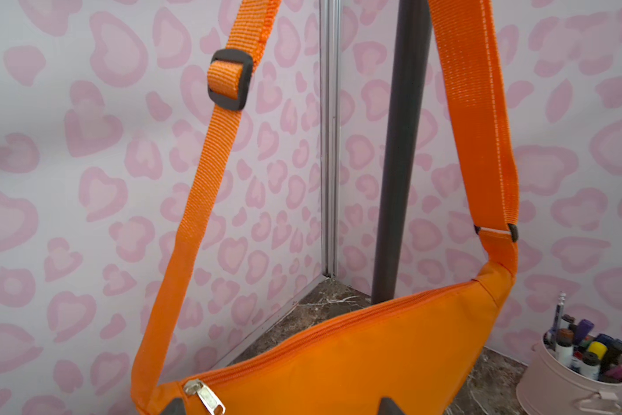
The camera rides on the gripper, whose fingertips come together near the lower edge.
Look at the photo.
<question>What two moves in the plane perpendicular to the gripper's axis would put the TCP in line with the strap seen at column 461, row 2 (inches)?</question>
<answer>Right: 3.4 inches; up: 4.8 inches</answer>
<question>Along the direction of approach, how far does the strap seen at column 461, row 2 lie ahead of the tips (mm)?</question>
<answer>111 millimeters</answer>
